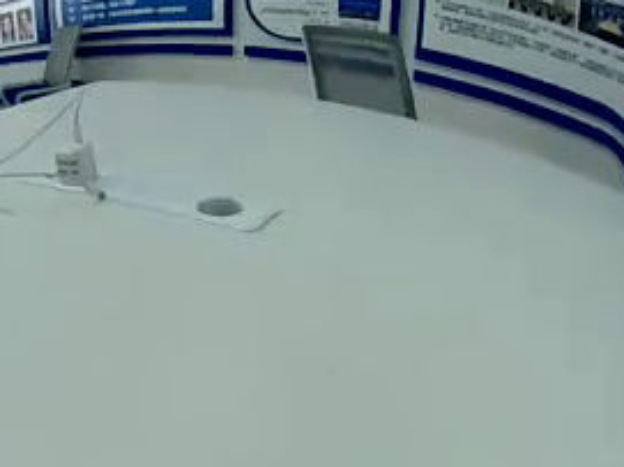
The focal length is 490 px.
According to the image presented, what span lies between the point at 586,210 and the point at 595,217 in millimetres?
23

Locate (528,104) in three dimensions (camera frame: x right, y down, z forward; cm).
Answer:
(89.8, -56.7, 181.7)

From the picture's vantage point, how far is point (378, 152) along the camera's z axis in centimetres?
66.6

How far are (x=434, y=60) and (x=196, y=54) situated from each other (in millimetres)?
1122

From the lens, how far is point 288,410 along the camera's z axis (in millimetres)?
223

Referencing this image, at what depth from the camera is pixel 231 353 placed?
0.840 feet

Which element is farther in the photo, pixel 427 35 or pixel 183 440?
pixel 427 35

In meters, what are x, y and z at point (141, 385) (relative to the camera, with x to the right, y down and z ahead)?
(-0.085, 0.075, 0.223)

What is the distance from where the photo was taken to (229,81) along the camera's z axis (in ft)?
7.480

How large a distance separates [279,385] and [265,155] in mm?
396

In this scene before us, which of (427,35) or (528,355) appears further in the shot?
(427,35)

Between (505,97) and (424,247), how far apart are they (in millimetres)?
1710

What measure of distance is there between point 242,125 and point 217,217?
345 millimetres

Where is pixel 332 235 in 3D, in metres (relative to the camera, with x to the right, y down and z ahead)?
(0.017, 0.002, 0.406)

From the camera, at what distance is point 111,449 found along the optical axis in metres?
0.184

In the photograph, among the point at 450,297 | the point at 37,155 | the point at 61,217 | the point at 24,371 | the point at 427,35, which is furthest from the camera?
the point at 427,35

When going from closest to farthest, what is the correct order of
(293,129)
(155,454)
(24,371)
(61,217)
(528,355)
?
(155,454)
(24,371)
(528,355)
(61,217)
(293,129)

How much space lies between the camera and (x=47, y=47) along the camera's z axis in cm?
254.1

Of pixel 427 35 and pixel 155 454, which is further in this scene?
pixel 427 35

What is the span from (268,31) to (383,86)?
0.856 metres

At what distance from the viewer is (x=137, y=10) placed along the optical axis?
2256mm

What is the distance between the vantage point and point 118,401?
0.211m

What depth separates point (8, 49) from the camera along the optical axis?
2643mm
